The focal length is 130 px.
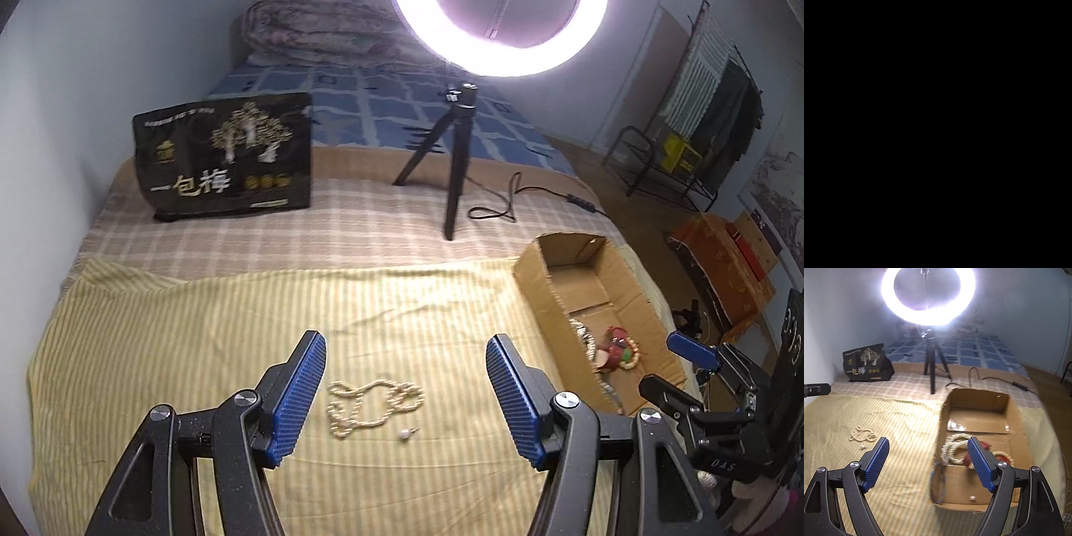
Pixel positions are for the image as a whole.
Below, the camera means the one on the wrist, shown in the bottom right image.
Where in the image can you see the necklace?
[863, 434]

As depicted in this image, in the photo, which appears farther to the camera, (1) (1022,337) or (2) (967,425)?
(1) (1022,337)

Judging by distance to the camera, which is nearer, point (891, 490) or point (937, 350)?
point (891, 490)

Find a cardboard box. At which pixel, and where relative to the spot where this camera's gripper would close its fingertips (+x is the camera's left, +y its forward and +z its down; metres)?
(976, 399), offset (-0.109, 0.195, -0.045)

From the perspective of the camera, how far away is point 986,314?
116.6 centimetres

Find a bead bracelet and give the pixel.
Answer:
(1004, 454)

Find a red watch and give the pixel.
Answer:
[985,445]

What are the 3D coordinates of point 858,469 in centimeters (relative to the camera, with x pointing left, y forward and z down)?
(5.1, 6.1, 4.4)

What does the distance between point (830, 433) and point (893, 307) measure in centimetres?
42.9

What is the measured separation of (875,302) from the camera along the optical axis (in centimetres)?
64.2

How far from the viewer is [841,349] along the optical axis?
513 mm

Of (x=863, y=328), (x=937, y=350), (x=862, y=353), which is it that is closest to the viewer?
(x=937, y=350)

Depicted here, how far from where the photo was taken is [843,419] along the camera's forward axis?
31.7 cm

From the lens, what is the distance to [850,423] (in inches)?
12.19

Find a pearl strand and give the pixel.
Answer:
(953,449)

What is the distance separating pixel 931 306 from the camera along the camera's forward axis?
0.283m

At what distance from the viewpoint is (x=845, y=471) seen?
55 millimetres

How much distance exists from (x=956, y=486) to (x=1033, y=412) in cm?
32.3

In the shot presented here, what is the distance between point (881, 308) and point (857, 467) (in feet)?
3.649

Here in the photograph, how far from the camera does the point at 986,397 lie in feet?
1.032

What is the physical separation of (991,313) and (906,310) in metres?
1.368

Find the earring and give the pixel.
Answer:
[863,446]

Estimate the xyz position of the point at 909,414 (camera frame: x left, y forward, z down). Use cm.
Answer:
(7.7, 33.7, 3.4)
